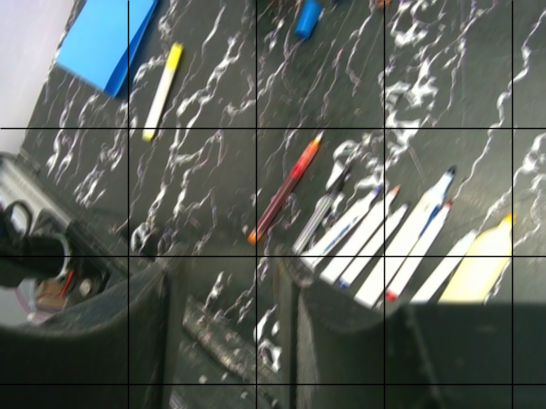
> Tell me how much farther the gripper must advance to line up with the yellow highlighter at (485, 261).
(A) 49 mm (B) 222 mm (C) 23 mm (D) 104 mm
(A) 49 mm
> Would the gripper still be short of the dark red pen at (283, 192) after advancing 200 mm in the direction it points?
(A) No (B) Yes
(A) No
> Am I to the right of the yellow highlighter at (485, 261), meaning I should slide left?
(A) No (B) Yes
(A) No
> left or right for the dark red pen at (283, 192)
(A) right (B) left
(A) right
